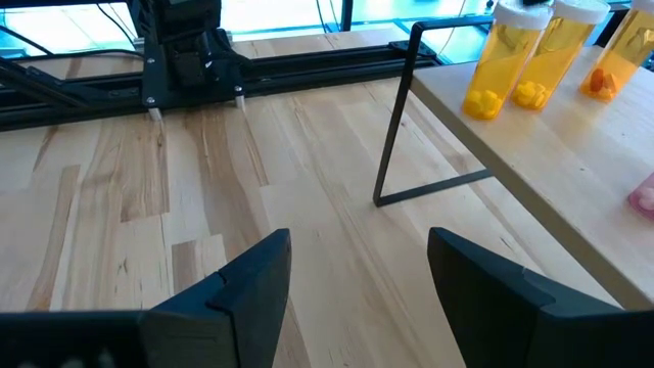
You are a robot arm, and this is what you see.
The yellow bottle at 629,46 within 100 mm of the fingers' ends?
nope
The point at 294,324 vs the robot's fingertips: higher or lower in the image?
lower
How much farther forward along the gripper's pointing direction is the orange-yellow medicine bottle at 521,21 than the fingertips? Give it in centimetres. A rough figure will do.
8 cm
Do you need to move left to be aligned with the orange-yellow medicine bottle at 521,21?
nope
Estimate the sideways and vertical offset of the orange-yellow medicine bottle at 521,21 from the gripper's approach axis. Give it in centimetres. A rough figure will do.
right by 8 cm, then up by 7 cm
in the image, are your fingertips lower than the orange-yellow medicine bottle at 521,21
yep
